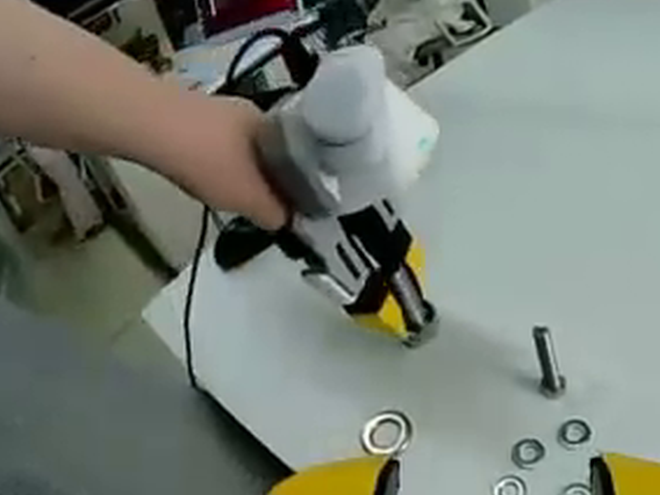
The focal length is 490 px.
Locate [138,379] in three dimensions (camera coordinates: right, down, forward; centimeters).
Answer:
(-21.7, 13.9, 49.6)

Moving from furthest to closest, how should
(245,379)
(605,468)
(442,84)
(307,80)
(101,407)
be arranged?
(442,84), (101,407), (245,379), (307,80), (605,468)

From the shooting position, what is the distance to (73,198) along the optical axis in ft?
11.361

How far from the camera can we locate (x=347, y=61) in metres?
0.209

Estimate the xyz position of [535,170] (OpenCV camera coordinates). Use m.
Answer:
(0.208, -0.080, 0.467)

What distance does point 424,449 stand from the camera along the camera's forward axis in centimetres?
28.9

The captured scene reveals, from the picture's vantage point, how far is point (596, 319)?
0.988 feet

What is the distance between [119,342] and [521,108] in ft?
1.973

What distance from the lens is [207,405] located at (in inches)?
16.53

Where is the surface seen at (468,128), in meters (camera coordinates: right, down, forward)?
(0.174, -0.154, 0.601)

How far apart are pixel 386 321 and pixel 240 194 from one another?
0.418ft

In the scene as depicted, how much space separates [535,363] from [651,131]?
0.328 meters

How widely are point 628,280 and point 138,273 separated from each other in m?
2.589

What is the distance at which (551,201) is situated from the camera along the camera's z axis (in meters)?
0.420

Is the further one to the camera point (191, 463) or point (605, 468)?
point (191, 463)

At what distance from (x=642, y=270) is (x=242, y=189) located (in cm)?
28.7

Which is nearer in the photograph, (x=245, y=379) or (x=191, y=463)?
(x=191, y=463)

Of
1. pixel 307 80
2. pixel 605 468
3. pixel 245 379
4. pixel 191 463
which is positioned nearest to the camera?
pixel 605 468

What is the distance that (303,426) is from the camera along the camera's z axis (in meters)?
0.347

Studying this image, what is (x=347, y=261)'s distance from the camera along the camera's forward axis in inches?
11.69

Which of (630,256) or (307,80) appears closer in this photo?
(307,80)

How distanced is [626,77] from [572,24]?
33.5 cm

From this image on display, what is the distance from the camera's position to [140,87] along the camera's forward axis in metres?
0.235
